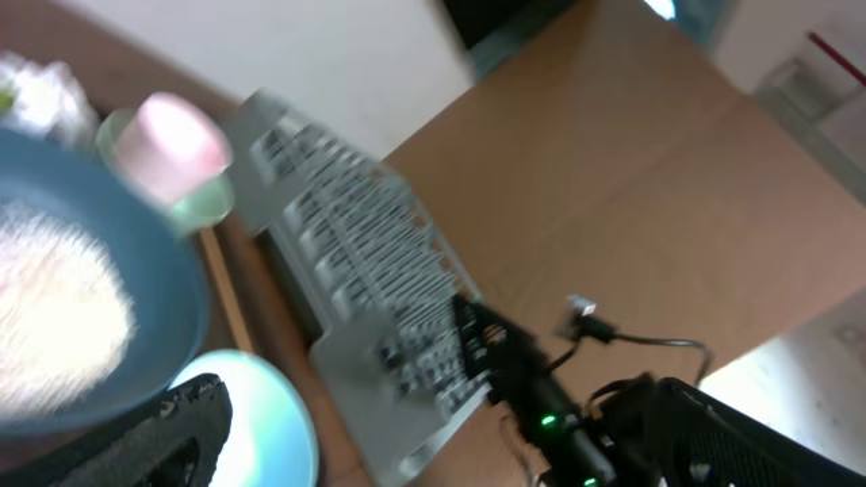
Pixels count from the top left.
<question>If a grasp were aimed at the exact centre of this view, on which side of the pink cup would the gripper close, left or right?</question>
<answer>Right</answer>
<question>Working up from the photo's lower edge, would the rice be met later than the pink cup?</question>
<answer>No</answer>
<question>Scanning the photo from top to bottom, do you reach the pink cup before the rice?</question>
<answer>Yes</answer>
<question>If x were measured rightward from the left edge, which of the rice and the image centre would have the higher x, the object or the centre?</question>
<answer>The centre</answer>
